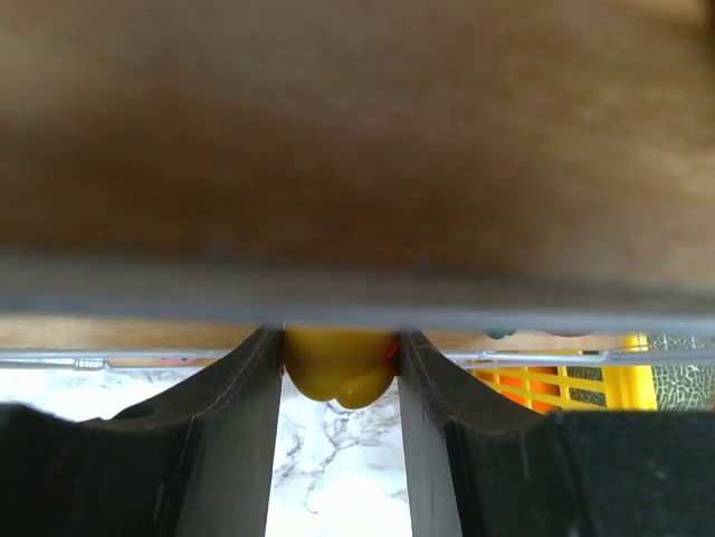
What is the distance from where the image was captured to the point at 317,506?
15.77 inches

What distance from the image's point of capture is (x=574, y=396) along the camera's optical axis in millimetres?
298

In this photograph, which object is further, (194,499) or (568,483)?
(194,499)

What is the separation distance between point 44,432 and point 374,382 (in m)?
0.10

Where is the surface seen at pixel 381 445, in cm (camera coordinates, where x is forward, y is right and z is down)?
(42.7, 2.1, 16.8)

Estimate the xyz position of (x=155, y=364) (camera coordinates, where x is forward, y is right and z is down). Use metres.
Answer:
(0.379, -0.178, 0.078)

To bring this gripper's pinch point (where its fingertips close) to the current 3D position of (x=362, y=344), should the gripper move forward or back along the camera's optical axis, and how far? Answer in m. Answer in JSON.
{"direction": "back", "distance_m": 0.019}

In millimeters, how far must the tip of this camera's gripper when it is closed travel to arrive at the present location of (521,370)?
259

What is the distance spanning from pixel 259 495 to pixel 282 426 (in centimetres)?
32.1

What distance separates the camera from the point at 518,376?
1.191ft

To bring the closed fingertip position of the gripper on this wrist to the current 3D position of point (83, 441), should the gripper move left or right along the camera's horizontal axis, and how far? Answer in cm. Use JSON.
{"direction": "left", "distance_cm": 2.1}

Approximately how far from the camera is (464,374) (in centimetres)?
9.4

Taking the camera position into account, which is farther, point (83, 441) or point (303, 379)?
point (303, 379)

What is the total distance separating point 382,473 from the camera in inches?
16.60

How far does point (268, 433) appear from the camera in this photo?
11.3cm

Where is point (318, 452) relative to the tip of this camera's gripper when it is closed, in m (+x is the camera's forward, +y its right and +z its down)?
(0.261, -0.033, 0.149)

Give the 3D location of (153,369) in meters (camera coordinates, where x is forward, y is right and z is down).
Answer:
(0.385, -0.183, 0.085)

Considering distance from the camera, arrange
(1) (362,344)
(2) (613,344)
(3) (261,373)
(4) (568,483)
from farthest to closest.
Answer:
(2) (613,344) > (1) (362,344) > (3) (261,373) > (4) (568,483)

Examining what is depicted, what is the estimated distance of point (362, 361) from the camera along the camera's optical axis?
0.13 meters

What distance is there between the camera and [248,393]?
0.09m

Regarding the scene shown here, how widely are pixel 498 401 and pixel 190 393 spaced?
0.06 m

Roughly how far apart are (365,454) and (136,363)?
8.89 inches

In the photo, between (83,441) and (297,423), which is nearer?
(83,441)

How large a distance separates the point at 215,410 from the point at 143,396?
35.7 cm

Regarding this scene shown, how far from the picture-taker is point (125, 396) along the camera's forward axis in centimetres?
37.6

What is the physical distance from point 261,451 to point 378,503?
359mm

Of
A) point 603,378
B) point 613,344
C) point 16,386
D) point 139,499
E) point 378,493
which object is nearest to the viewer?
point 139,499
